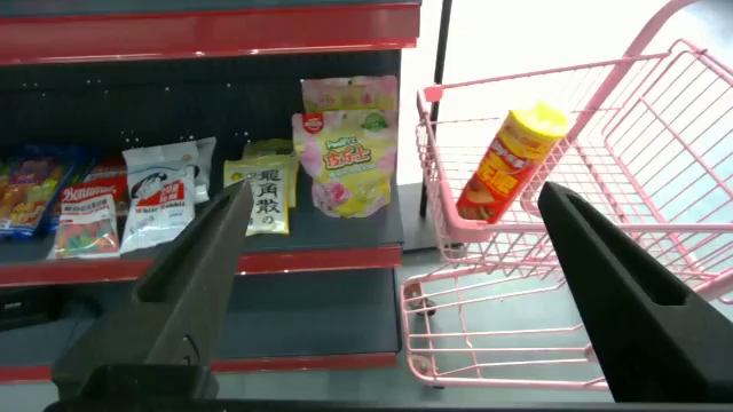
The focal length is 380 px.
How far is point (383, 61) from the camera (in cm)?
71.0
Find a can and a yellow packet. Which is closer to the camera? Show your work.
Can: pixel (533, 129), depth ~ 40.0 cm
Yellow packet: pixel (266, 171), depth ~ 75.0 cm
Depths: 40.0 < 75.0
Answer: can
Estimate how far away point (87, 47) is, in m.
0.357
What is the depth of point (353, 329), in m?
0.964
